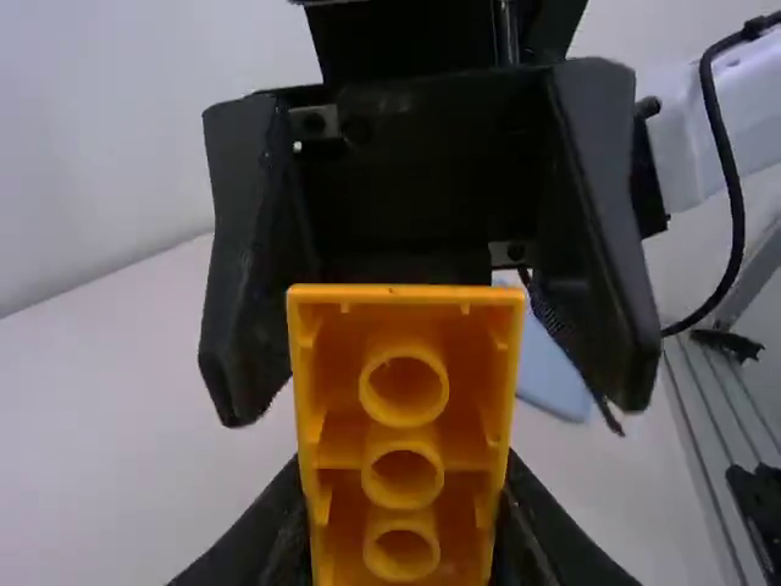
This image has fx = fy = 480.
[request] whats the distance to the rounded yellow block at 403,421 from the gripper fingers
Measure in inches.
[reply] 1.1 in.
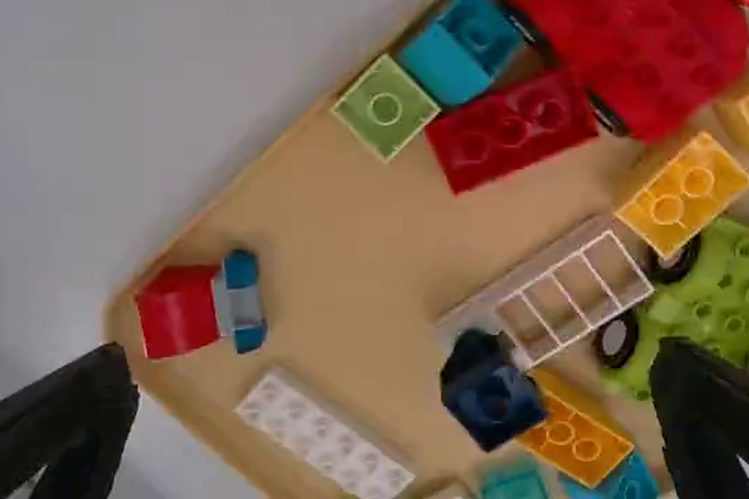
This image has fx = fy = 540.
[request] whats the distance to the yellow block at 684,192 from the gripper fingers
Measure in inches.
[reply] 7.1 in.
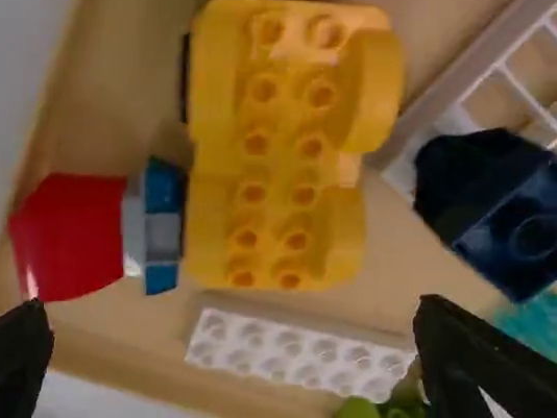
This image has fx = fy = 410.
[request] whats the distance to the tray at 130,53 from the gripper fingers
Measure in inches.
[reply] 3.5 in.
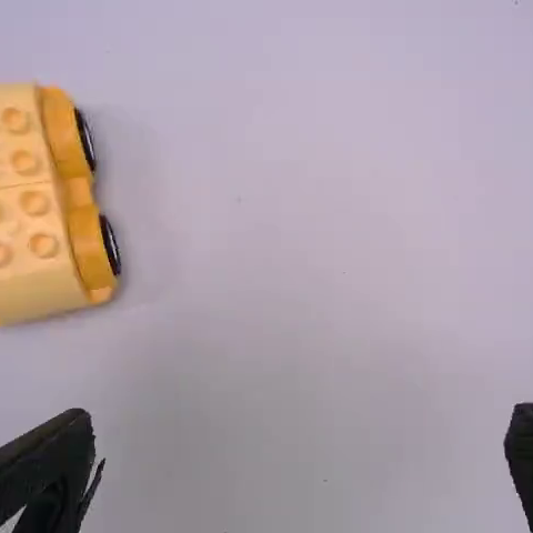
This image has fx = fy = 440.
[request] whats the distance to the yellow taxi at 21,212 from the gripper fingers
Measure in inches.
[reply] 5.2 in.
